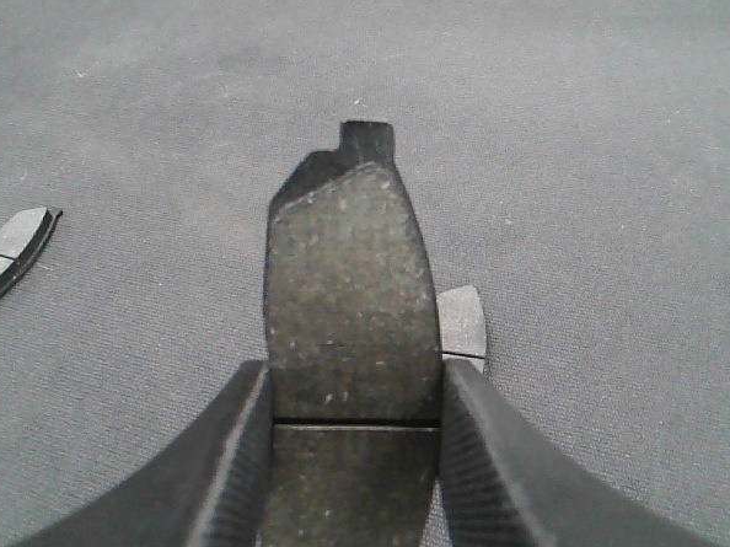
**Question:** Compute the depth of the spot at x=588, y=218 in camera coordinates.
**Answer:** 41 cm

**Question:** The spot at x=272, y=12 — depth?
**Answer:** 62 cm

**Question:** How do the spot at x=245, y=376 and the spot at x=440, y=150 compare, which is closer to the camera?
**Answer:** the spot at x=245, y=376

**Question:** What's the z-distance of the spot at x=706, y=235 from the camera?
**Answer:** 39 cm

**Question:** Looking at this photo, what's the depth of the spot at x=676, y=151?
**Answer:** 44 cm

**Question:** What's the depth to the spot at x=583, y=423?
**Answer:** 33 cm

